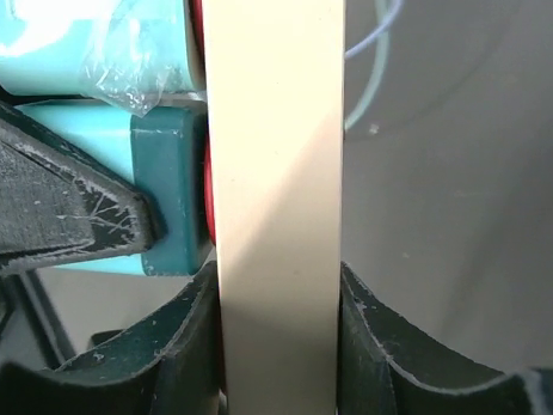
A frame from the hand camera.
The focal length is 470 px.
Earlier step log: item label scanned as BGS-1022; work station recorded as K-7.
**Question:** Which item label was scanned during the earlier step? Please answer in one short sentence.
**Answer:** The item label scanned was BGS-1022.

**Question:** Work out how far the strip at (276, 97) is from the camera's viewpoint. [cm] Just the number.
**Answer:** 9.3

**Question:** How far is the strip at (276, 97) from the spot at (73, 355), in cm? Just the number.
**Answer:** 40.3

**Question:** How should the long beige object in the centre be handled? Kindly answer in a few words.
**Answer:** Hold it firmly and steadily.

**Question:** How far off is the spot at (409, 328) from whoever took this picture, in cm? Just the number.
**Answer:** 9.5

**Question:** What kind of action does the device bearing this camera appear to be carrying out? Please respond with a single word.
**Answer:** Grasping

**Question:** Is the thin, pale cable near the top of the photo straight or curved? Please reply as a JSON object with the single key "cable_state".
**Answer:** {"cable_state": "curved"}

